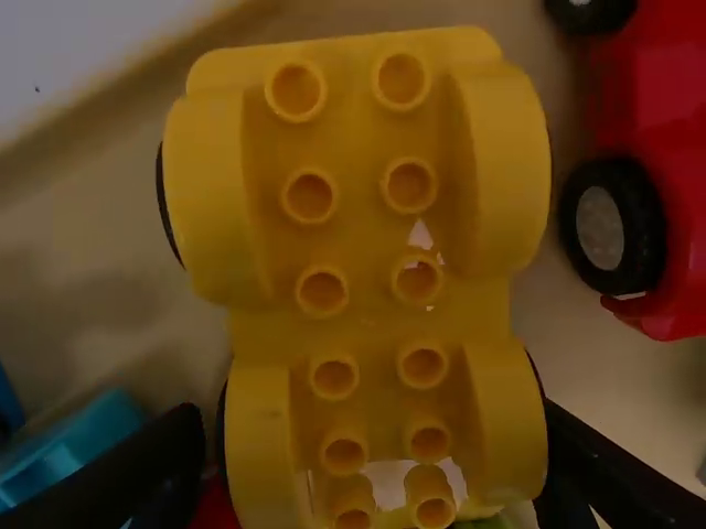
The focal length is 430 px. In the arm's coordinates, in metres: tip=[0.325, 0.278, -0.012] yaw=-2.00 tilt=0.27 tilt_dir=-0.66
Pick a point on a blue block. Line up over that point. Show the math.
Blue block: pixel (72, 446)
Going straight down, the gripper lands at: (364, 424)
Offset right in the picture ≈ -0.057 m
Offset up in the picture ≈ 0.002 m
Picture right, in the arm's axes = (cos(yaw), sin(yaw)) = (cos(-2.00), sin(-2.00)) = (-0.416, -0.909)
Picture up, in the arm's axes = (-sin(yaw), cos(yaw)) = (0.909, -0.416)
Move = offset right × picture right + offset up × picture up = -0.057 × (-0.416, -0.909) + 0.002 × (0.909, -0.416) = (0.026, 0.051) m
Target = tip + move = (0.325, 0.278) + (0.026, 0.051) = (0.351, 0.329) m
Length of the move = √(0.026² + 0.051²) = 0.057 m
Lined up already (within 0.02 m)? 0.057 ≥ 0.02, so no
